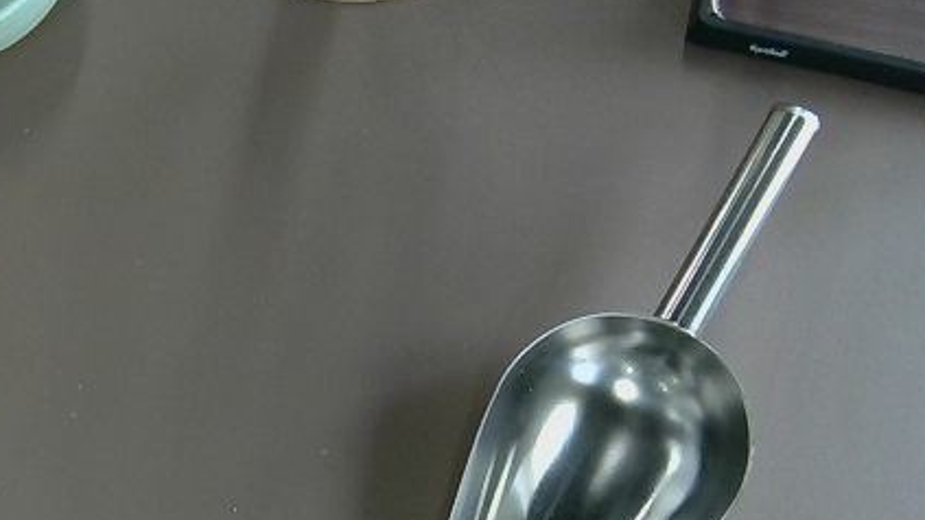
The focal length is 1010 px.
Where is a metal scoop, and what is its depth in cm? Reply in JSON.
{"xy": [609, 464], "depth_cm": 39.1}
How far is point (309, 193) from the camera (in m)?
0.432
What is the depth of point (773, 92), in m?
0.435
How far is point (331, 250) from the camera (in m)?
0.428
